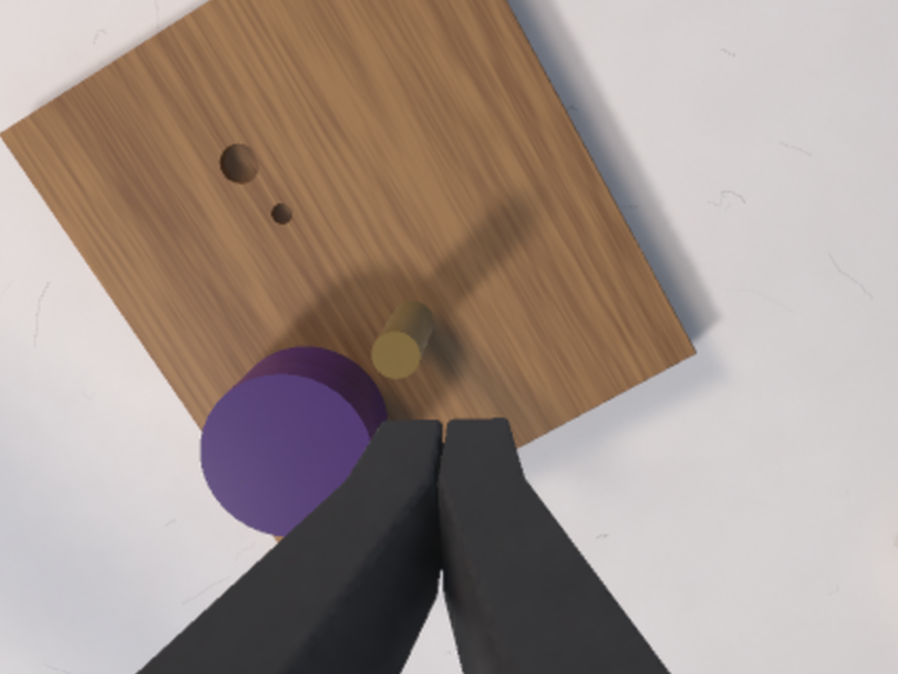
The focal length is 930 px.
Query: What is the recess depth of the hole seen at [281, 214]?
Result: approx. 3mm
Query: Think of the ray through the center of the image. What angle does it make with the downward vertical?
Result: approx. 15°
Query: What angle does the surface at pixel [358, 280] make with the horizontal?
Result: approx. 0°
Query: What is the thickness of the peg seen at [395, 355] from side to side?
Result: approx. 11mm
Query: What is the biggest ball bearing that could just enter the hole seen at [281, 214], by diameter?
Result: approx. 5mm
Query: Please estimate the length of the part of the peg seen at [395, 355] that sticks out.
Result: approx. 33mm
